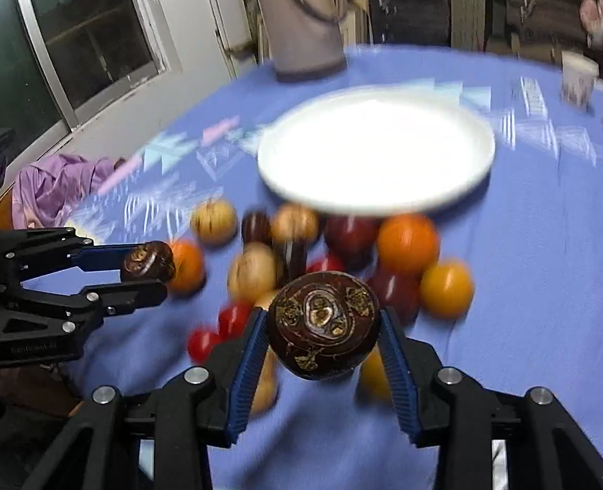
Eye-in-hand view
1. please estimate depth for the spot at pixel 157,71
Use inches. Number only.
51.7
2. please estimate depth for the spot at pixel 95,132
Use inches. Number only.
43.5
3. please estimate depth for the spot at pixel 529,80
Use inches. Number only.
17.1
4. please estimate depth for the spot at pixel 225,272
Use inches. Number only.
10.8
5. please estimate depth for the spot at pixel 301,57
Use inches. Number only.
21.7
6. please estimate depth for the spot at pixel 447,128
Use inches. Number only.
13.3
